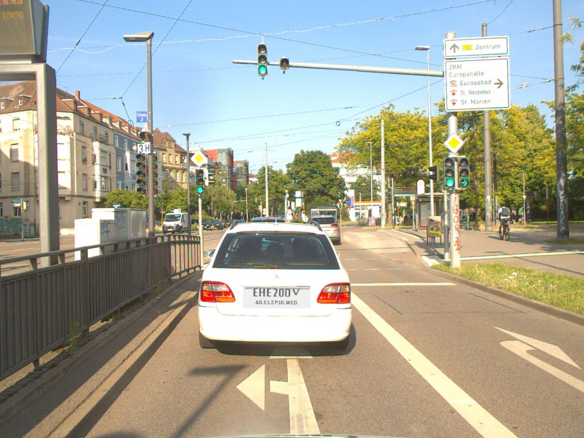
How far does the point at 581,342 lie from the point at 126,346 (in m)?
5.61

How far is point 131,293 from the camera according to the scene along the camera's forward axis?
8539 mm

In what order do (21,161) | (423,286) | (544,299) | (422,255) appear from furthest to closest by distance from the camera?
(21,161)
(422,255)
(423,286)
(544,299)

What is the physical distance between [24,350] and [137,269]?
427 cm

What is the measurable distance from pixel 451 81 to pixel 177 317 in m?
11.0

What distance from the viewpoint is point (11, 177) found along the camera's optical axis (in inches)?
2799

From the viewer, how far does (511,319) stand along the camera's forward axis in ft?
30.2

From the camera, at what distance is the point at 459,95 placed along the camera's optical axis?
16.4 metres

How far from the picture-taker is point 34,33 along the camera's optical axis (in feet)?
18.3

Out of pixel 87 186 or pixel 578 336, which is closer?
pixel 578 336

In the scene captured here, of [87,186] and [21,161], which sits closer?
[21,161]

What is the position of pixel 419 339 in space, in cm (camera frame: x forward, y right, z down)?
(776, 167, 150)

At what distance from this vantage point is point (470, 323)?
344 inches

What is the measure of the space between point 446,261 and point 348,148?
2040 inches

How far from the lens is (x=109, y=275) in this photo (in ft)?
24.2

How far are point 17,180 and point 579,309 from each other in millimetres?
72478

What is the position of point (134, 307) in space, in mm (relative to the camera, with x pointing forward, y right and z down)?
(8715, -2346, 1249)

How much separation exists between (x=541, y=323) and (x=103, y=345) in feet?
20.7

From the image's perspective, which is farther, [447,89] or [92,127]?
[92,127]

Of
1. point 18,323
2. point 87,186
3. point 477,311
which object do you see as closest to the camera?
point 18,323

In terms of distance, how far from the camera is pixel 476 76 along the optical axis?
643 inches

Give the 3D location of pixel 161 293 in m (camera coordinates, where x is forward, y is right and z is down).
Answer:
(10.34, -2.31, 1.25)

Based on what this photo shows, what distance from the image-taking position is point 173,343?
7.30 meters
